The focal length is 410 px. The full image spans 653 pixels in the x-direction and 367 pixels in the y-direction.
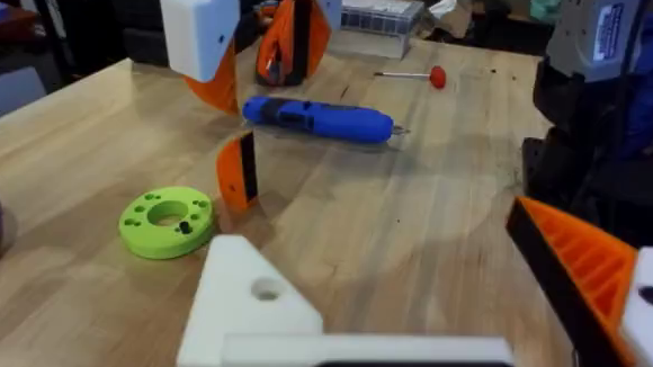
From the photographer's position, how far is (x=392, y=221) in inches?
16.96

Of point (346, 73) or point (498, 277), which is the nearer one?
point (498, 277)

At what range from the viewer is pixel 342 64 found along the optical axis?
2.588 ft

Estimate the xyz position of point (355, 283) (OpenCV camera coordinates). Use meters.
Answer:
(0.025, 0.088, 0.362)

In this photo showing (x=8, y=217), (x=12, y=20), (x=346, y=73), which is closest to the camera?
(x=8, y=217)

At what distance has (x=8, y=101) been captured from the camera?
130.6 cm

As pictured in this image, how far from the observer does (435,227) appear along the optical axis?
16.76 inches

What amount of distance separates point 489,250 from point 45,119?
598 millimetres

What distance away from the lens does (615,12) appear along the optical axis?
0.33 metres

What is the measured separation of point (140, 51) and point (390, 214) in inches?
22.22

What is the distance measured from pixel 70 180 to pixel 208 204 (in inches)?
7.21

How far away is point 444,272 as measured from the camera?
0.38m

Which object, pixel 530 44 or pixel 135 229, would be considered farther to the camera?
pixel 530 44

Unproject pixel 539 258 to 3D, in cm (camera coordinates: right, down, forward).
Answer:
(9.0, 3.2, 17.4)

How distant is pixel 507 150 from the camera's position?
0.56 metres

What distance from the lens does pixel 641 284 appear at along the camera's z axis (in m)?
0.14

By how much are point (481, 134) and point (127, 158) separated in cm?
47.6
